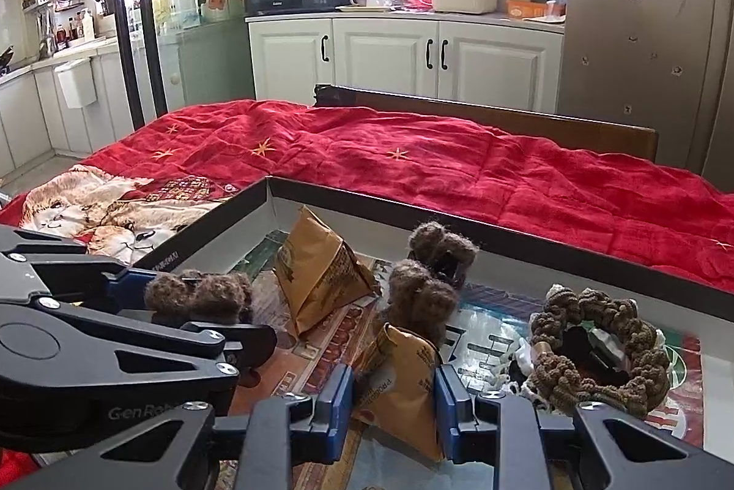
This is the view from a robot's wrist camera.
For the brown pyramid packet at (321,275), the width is 4 cm.
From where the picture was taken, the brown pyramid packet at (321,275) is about 21 cm away.
